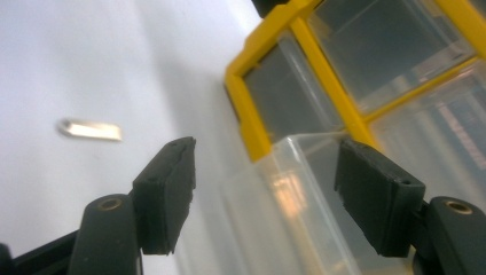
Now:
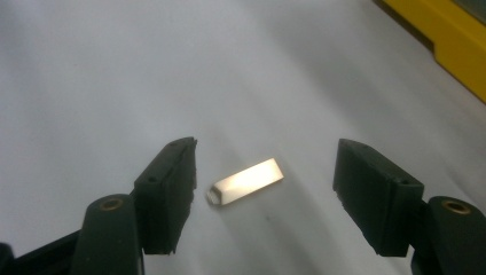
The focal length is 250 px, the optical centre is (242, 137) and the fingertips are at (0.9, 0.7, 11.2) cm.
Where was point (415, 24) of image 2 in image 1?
[235, 106]
